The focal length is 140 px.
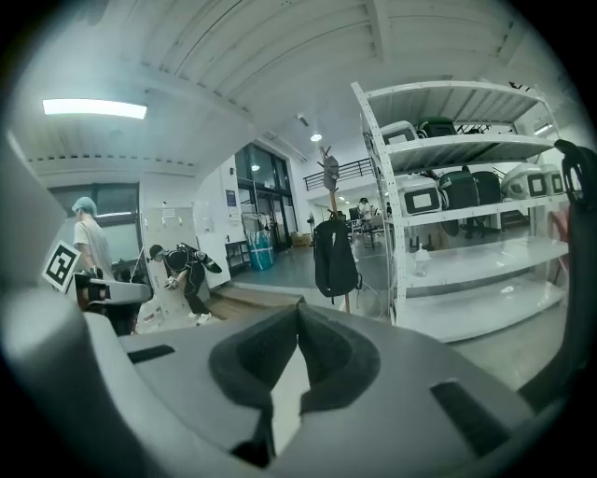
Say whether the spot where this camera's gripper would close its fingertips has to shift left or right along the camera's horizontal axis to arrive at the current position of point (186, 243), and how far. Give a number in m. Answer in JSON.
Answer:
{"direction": "left", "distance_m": 1.918}

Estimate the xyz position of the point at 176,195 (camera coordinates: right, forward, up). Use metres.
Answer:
(-2.442, 2.263, 0.839)

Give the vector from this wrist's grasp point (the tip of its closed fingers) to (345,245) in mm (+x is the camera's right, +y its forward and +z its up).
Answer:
(331, 818, -1)

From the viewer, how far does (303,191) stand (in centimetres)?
697.9

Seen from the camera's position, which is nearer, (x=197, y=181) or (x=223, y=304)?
(x=223, y=304)

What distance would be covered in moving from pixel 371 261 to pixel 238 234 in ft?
10.312

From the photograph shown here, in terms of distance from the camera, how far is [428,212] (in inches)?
27.68

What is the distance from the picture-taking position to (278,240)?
5334 millimetres

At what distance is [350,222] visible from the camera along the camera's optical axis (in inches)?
199.11

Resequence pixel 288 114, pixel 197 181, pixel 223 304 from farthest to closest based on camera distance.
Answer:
pixel 197 181 → pixel 223 304 → pixel 288 114

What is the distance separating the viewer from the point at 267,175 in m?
5.387

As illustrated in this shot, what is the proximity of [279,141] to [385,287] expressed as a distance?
6.342 meters

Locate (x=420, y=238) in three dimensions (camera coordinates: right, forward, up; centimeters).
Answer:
(208.2, 195.4, -2.4)

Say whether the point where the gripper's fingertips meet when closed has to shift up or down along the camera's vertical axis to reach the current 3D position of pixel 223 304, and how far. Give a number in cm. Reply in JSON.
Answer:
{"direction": "down", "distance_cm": 103.0}

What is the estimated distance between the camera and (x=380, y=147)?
653 millimetres

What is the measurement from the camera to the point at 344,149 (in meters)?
6.102

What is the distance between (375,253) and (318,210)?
5234mm

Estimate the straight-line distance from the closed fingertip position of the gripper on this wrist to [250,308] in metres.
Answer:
2.026

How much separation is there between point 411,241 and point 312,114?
5.248 metres

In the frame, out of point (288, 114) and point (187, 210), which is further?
point (187, 210)

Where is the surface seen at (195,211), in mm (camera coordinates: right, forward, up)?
(-1951, 2316, 489)

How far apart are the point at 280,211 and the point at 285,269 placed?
3.406 m

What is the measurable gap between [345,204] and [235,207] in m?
5.344

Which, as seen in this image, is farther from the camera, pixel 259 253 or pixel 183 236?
pixel 259 253

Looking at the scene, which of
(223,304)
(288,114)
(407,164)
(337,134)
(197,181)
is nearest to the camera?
(407,164)

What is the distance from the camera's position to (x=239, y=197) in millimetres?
3689

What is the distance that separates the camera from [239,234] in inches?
139.37
